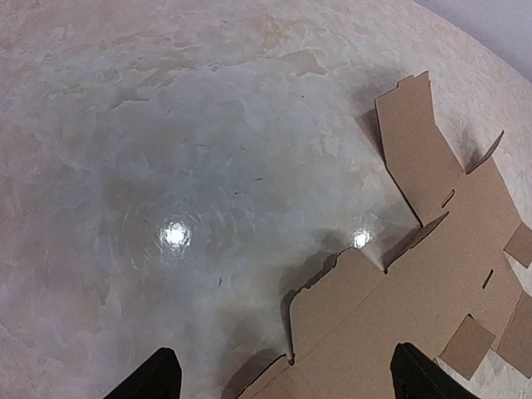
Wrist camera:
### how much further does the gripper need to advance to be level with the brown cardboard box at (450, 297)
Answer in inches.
Roughly 5.2 inches ahead of the tips.

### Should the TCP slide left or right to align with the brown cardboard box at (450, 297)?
It's right for the brown cardboard box at (450, 297).

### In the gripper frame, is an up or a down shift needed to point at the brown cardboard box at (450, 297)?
Shift down.

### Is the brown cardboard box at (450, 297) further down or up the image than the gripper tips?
The brown cardboard box at (450, 297) is further up in the image.

